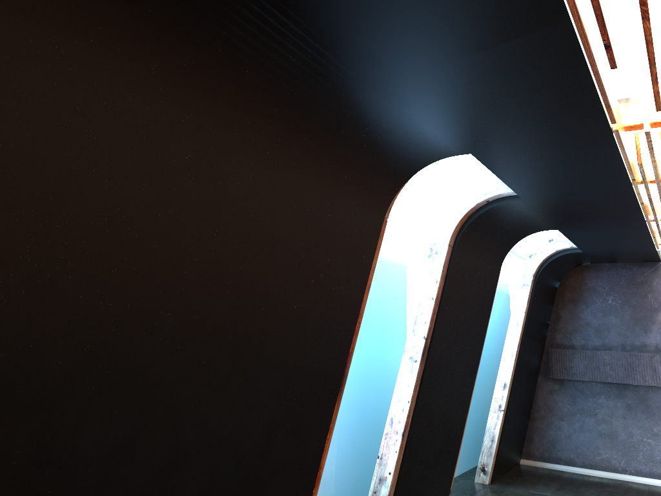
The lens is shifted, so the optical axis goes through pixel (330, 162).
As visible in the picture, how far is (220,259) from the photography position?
9.04 feet

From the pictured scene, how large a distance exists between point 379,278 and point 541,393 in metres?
4.32

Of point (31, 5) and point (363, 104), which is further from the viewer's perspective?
point (363, 104)

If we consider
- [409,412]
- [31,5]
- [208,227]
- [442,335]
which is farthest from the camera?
[442,335]

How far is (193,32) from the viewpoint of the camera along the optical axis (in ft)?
7.35

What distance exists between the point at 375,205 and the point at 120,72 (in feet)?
7.12

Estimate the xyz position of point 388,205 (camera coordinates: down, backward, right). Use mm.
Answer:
(304, -4038, 412)

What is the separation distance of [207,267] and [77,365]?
0.70 meters

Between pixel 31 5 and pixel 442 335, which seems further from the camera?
pixel 442 335

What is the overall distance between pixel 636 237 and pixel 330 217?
15.4ft

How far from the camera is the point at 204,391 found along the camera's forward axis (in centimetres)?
279

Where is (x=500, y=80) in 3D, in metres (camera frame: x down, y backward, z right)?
(-0.40, -2.74, 0.82)

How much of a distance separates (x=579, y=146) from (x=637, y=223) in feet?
8.97

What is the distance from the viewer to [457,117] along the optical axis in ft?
10.6

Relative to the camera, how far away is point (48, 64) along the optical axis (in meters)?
1.94

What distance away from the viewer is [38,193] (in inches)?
77.8

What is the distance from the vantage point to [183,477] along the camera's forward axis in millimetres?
2757

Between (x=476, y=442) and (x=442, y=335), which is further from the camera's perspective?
(x=476, y=442)

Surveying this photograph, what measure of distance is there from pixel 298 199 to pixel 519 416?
6.85 metres

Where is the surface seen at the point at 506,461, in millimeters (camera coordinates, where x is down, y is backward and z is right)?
(4235, -8038, 2497)

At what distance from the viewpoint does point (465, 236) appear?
17.5 ft

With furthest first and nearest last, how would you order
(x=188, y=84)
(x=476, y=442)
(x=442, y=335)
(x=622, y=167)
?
(x=476, y=442) > (x=442, y=335) > (x=622, y=167) > (x=188, y=84)

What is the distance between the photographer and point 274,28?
2.35 metres
